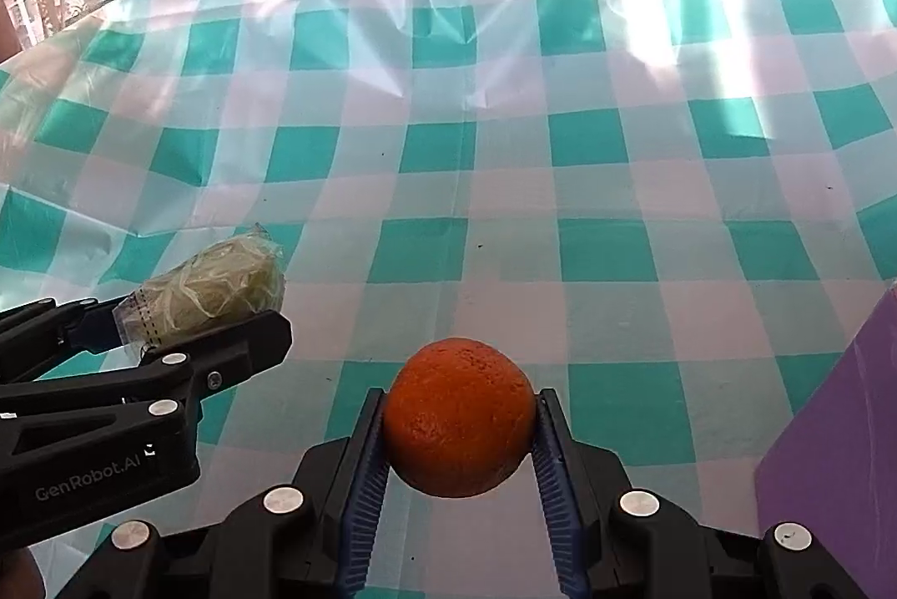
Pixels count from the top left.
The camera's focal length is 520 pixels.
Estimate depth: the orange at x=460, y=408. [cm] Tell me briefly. The camera is separated from the orange at x=460, y=408 by 10.0 centimeters.
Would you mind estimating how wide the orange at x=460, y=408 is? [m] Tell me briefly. The orange at x=460, y=408 is approximately 0.032 meters in width.
